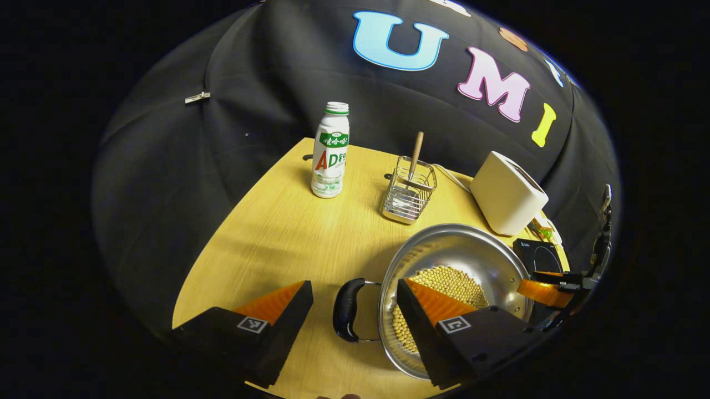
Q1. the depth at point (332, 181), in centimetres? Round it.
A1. 32

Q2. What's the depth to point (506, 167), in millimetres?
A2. 330

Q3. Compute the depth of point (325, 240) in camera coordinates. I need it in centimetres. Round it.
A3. 27

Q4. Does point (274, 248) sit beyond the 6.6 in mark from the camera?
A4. Yep

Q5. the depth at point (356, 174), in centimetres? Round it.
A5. 44

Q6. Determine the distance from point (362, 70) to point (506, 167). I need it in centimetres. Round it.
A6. 55

